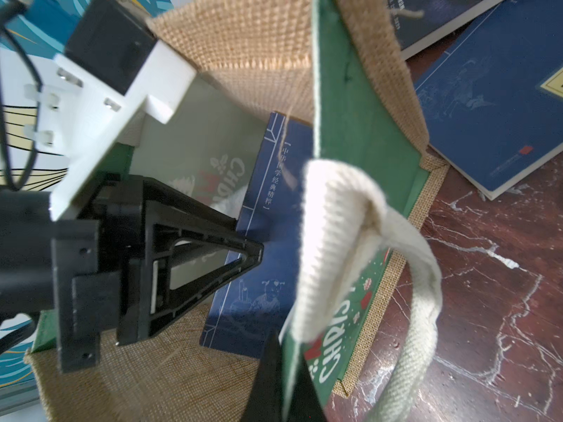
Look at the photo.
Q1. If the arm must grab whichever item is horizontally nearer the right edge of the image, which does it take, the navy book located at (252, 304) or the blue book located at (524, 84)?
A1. the blue book

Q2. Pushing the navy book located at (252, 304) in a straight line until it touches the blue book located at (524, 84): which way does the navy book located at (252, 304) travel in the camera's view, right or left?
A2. right

